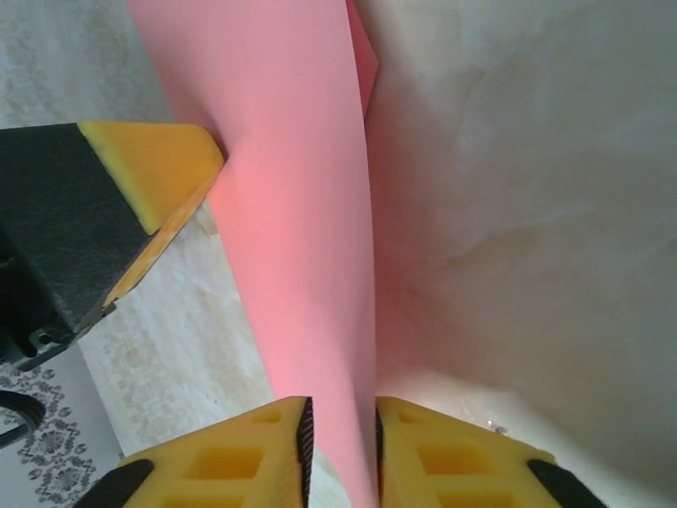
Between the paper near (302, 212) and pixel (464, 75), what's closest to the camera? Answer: pixel (464, 75)
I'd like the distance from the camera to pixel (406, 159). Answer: Approximately 9.2 centimeters.
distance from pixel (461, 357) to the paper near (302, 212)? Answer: It's about 5.8 centimeters.
